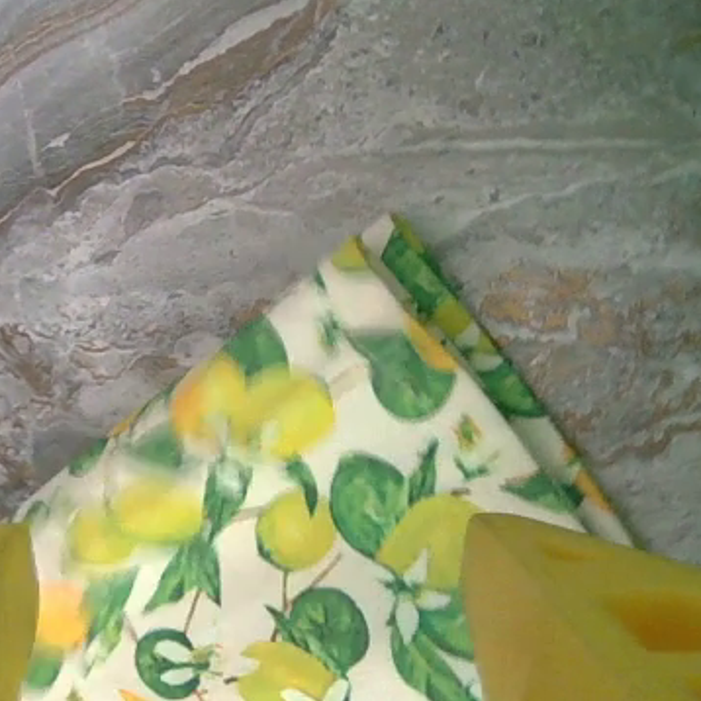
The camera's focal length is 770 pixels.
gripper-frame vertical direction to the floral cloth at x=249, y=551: down
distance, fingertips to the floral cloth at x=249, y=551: 102 mm
